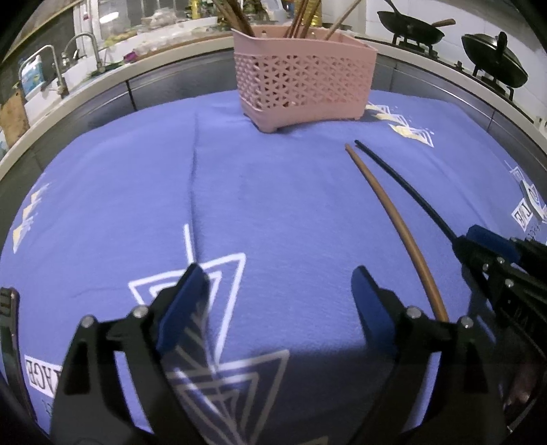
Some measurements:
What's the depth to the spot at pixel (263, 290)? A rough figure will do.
11cm.
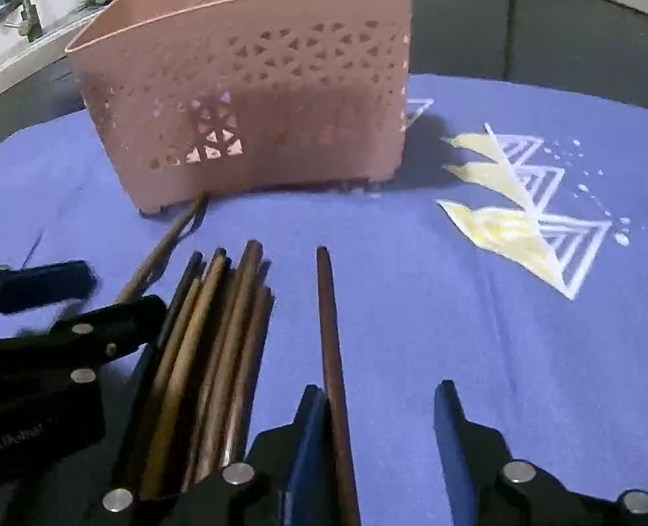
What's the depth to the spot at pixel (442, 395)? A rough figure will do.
11cm.
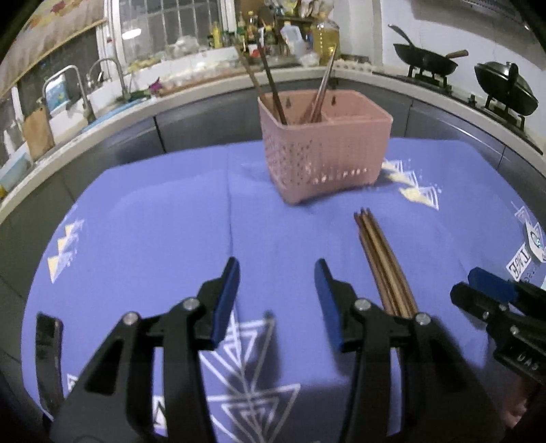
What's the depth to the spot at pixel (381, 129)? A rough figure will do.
23cm.
